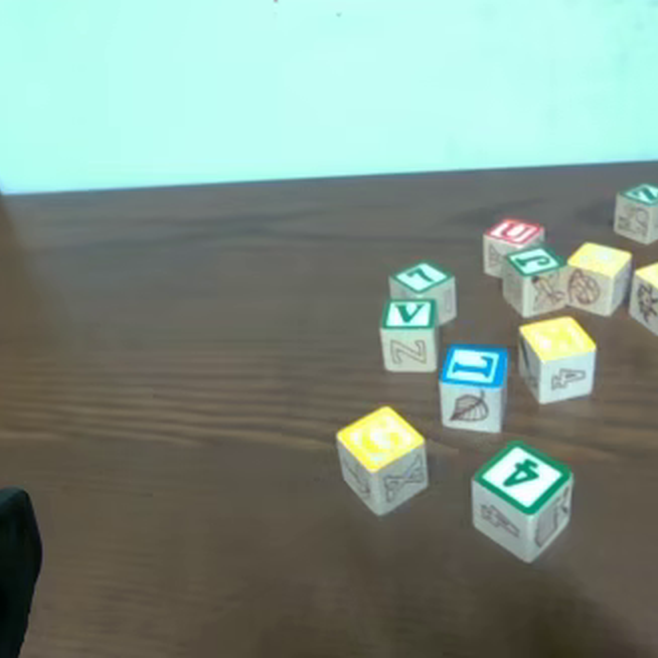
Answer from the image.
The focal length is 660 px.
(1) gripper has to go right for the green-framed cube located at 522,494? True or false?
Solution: True
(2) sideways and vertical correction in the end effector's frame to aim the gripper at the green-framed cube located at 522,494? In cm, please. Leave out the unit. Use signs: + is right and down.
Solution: (6.8, 11.1)
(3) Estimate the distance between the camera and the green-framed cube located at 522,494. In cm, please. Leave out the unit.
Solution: 25.7
